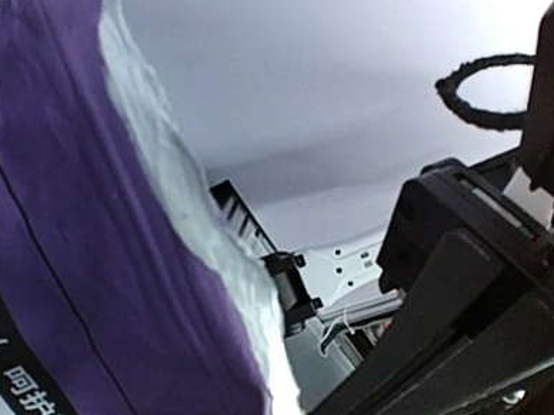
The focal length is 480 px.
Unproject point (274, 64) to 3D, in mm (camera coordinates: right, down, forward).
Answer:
(-2, -189, 618)

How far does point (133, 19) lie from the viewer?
0.60m

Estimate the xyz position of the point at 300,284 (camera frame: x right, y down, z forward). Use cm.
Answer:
(2.4, 7.8, 48.3)

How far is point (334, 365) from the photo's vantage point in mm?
800

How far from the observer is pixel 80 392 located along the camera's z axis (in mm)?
109

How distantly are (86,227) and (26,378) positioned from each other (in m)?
0.05

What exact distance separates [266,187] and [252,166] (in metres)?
0.04

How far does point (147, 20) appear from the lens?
1.985 ft

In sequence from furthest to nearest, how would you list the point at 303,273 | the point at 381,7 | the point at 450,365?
the point at 381,7
the point at 303,273
the point at 450,365

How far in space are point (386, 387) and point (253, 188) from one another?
63.1 cm

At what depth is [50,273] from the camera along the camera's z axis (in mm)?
101

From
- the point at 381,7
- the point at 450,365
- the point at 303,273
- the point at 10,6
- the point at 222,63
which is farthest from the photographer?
the point at 222,63

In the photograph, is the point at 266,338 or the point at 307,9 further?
the point at 307,9

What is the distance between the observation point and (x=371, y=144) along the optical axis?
0.67 metres

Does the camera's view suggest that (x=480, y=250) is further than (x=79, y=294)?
Yes

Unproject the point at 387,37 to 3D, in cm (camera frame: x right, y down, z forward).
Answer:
(14.3, -21.6, 57.9)

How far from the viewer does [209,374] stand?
3.86 inches

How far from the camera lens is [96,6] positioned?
8.9 centimetres

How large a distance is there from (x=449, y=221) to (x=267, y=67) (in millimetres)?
524

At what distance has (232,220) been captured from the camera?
0.71 meters

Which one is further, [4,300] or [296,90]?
[296,90]

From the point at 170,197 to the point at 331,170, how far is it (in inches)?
24.25

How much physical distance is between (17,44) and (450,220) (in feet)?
0.41
